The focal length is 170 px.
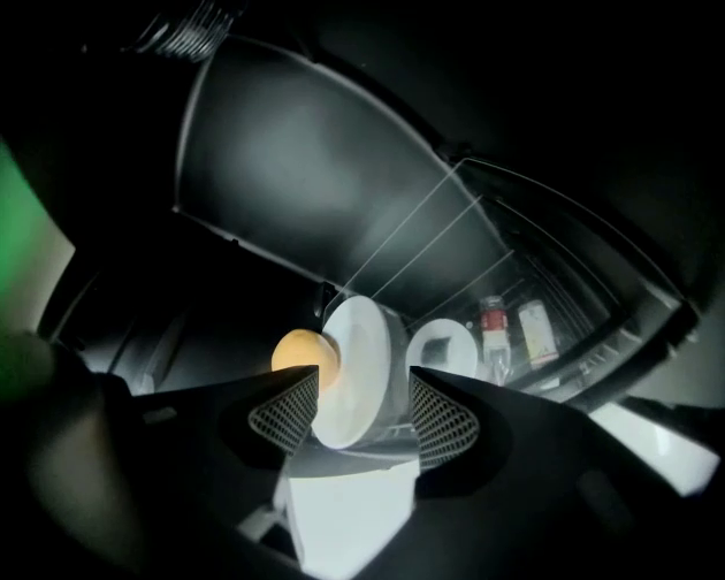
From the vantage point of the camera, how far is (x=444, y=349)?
29.5 centimetres

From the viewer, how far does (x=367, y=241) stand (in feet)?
0.90

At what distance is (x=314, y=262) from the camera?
0.30 metres

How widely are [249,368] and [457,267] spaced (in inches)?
14.72

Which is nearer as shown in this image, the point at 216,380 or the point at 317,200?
the point at 216,380

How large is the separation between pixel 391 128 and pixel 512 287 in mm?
408

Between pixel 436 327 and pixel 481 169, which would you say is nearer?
pixel 481 169

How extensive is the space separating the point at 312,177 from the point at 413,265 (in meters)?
0.22

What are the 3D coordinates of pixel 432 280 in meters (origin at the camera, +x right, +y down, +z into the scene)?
(0.137, -0.019, 0.328)

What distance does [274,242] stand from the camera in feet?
0.89

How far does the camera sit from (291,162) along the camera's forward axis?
18.6 cm

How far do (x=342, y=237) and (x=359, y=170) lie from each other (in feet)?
0.34

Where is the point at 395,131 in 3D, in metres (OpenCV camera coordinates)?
(0.039, -0.188, 0.162)

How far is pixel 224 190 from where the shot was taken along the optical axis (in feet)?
0.66

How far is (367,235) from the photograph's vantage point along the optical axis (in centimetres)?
26.6

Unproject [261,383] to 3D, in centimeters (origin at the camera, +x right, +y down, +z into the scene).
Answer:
(-4.1, 3.9, 6.1)

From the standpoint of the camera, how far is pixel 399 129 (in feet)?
0.53

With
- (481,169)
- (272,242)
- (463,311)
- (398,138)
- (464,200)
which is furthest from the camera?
(463,311)

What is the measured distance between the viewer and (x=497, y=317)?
13.65 inches

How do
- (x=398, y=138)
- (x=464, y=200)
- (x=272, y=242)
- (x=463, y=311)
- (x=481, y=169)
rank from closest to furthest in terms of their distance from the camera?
(x=481, y=169) → (x=398, y=138) → (x=464, y=200) → (x=272, y=242) → (x=463, y=311)

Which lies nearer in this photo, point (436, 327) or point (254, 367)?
point (254, 367)

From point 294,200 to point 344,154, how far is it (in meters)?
0.10

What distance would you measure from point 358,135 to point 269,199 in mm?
151
